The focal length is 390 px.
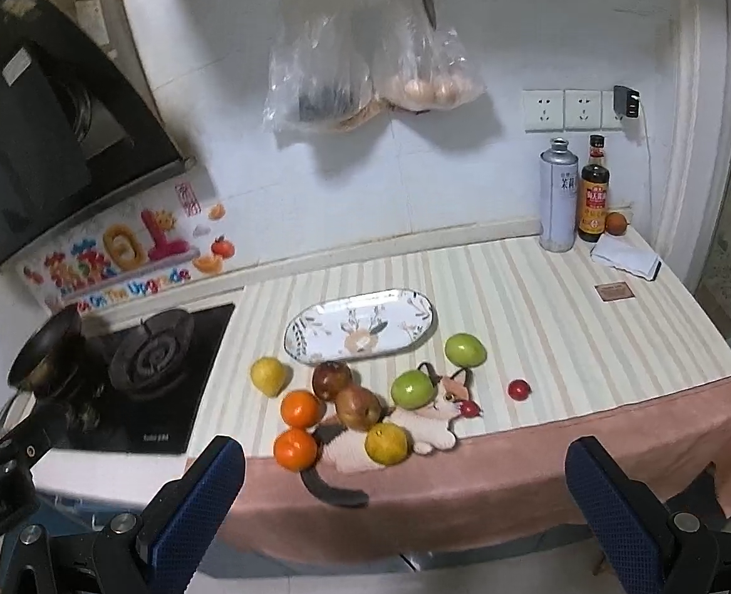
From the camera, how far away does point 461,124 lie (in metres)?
0.707

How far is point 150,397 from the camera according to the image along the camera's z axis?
728mm

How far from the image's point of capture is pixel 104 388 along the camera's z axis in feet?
2.590

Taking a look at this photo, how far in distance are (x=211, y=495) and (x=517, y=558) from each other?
48.82 inches

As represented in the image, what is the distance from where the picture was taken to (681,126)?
547 millimetres

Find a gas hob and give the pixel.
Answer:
[148,370]

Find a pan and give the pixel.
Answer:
(44,351)

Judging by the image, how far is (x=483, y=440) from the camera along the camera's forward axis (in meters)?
0.503

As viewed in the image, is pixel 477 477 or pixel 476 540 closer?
pixel 477 477

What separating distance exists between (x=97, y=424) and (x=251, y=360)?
0.428m

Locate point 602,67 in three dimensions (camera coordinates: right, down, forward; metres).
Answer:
(0.467, -0.491, 0.584)

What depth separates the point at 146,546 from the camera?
2.49 inches

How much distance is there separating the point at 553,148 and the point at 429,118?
25.5 cm

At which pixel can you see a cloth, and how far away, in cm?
(624,260), 68.7 cm

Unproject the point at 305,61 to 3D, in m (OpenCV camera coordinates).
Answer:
(-0.104, -0.381, 0.537)

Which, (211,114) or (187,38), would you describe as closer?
(187,38)

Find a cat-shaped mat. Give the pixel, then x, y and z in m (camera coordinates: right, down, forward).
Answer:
(433, 431), at (0.097, 0.195, 0.534)

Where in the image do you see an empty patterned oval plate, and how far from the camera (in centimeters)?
(361,326), 73.6 centimeters

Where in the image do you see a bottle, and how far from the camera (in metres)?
[594,191], 0.706 metres

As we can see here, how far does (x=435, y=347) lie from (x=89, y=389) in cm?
87.4

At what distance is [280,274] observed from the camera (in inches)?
37.14

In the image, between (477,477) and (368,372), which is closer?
(477,477)

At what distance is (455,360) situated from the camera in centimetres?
59.8
